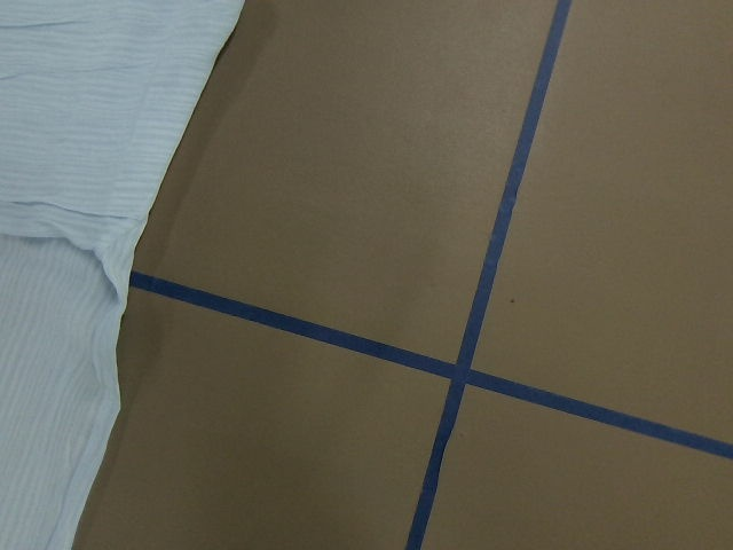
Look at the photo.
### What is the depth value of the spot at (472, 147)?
14.4 inches

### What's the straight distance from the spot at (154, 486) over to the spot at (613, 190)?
14.3 inches

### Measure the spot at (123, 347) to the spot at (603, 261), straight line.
12.8 inches

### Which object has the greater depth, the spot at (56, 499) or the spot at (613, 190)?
The spot at (613, 190)

